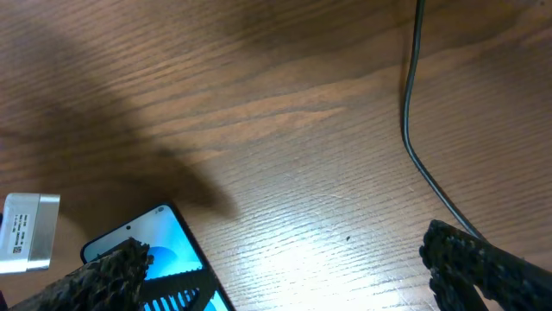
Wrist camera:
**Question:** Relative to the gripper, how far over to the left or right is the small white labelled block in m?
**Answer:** Left by 0.134 m.

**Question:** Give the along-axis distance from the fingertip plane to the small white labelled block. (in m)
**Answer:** 0.049 m.

